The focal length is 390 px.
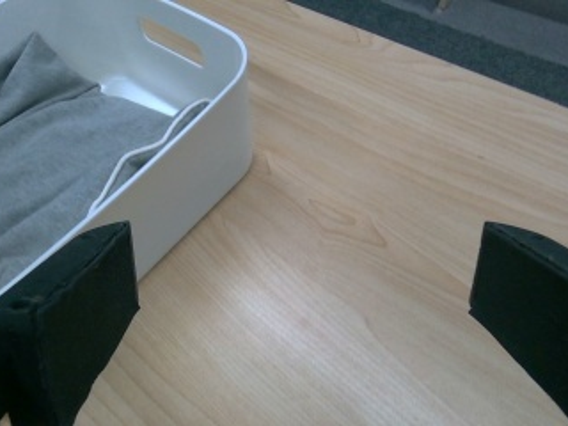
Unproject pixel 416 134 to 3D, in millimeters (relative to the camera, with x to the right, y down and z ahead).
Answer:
(103, -62, 304)

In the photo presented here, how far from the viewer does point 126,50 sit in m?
0.324

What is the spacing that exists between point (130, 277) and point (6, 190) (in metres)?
0.213

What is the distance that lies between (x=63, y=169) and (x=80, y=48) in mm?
135

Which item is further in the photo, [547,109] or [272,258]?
[547,109]

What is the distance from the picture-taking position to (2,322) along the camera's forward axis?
5.3 cm

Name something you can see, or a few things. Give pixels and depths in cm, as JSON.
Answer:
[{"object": "bin", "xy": [189, 178], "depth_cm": 21.7}]

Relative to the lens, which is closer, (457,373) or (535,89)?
(457,373)

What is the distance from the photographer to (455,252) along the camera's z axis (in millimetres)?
251

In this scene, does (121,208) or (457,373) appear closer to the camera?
(121,208)

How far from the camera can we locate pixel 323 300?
0.239 m

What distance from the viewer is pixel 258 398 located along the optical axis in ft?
0.694

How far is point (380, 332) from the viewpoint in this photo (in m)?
0.227

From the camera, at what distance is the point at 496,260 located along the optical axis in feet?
0.279

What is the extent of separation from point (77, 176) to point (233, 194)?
0.106 meters

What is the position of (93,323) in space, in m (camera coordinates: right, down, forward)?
(-0.035, 0.020, 0.068)

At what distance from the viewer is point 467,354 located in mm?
219

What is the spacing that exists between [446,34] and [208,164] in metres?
1.328
